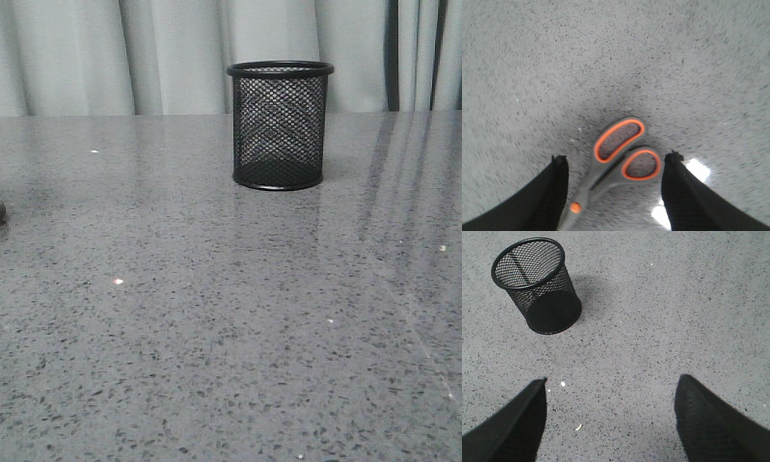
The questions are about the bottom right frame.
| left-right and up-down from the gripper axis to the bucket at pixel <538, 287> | 80 mm to the left, then 2 mm up |
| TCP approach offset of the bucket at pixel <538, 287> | 200 mm |
